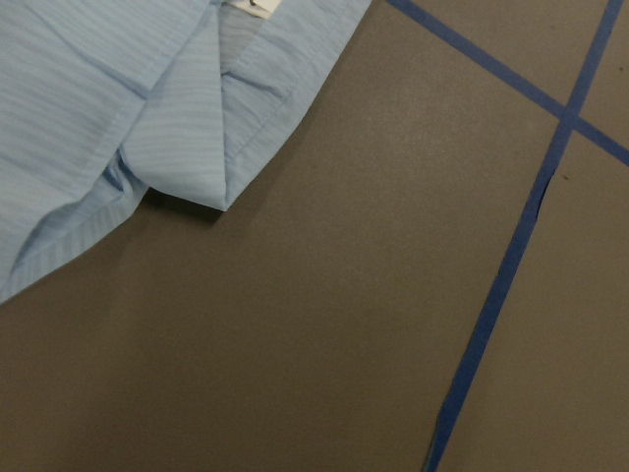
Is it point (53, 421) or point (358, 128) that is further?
point (358, 128)

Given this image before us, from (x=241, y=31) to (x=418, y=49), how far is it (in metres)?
0.099

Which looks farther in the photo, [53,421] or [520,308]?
[520,308]

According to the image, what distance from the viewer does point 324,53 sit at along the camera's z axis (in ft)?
0.793

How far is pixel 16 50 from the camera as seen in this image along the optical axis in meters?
0.201

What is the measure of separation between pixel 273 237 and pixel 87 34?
126mm

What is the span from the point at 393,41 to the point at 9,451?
26.4 centimetres

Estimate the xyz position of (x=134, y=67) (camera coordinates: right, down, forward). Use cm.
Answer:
(-8.6, -7.9, 21.5)

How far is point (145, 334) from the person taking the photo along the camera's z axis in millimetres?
194

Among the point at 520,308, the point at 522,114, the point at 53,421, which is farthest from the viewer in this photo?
the point at 522,114

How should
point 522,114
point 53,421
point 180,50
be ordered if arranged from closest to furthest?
point 53,421 → point 180,50 → point 522,114

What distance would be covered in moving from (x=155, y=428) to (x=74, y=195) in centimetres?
10.4

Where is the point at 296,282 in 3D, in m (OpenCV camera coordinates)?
(-0.009, 0.023, 0.215)

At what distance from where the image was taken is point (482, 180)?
25.1 centimetres

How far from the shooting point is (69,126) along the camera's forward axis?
0.663ft

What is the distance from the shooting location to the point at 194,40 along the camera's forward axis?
8.87 inches

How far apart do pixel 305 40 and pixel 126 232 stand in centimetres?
13.3

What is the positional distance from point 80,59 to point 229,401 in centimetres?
17.0

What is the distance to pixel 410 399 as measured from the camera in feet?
0.713

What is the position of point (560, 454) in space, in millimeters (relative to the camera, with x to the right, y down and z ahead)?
(125, 113, 231)

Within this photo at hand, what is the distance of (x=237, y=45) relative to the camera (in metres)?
0.231

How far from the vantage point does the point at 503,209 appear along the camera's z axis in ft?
0.825
